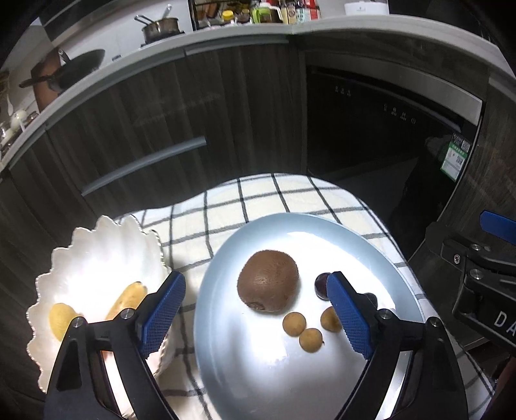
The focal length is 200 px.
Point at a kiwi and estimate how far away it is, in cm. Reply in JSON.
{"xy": [268, 279], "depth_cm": 17.1}
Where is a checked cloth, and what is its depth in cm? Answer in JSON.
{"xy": [258, 197], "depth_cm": 32.3}
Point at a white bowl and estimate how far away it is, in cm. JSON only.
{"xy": [97, 252], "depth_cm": 24.1}
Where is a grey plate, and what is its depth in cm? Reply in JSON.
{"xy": [290, 381], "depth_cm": 14.0}
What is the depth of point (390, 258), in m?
0.21
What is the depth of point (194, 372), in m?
0.15
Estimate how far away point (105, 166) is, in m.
0.59
